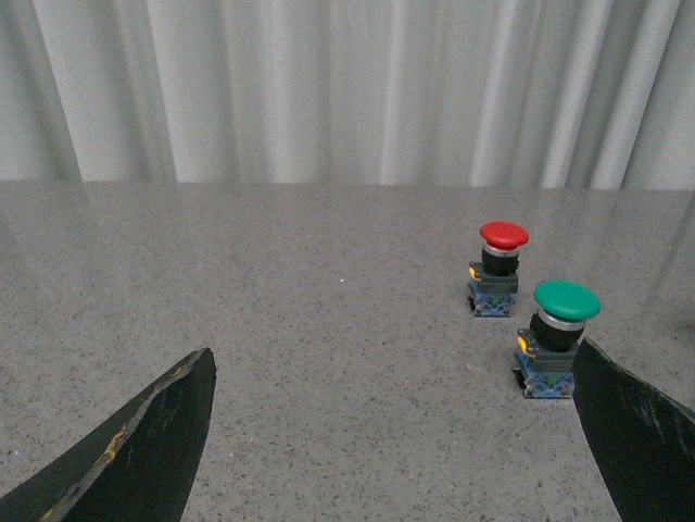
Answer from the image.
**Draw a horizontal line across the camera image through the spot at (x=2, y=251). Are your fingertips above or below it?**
below

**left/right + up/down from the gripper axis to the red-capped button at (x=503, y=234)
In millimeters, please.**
115 millimeters to the right; 79 millimeters down

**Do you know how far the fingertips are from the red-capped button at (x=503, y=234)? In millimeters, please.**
270 millimeters

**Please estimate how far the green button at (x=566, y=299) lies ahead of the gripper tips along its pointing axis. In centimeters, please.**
13.9 centimeters

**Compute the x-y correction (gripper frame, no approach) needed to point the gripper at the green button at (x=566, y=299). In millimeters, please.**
124 millimeters to the right; 78 millimeters down

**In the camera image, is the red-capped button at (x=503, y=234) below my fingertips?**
no

